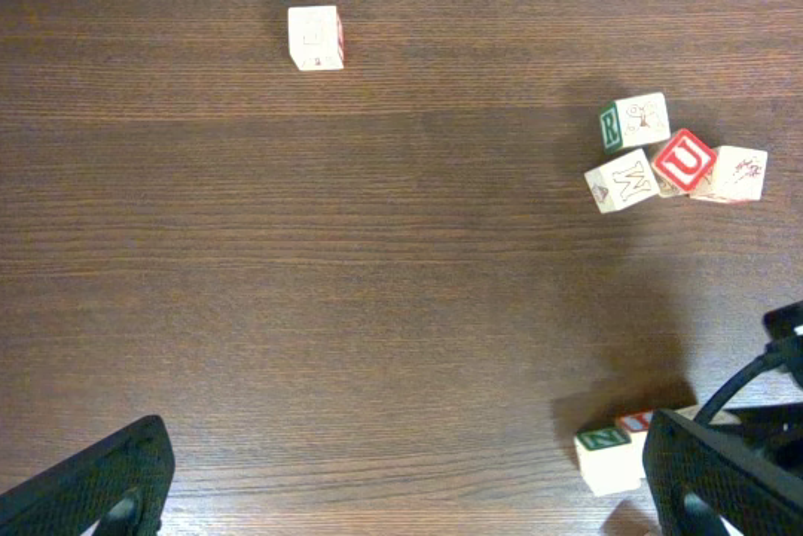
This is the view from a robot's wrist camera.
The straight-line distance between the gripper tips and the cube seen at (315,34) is 0.281 m.
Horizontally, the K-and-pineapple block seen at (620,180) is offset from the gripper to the right.
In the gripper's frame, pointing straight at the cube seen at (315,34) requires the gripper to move up.
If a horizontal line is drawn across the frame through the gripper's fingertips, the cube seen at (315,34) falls above it.
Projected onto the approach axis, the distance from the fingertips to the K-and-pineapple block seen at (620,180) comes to 0.227 m.
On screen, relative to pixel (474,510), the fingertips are higher.
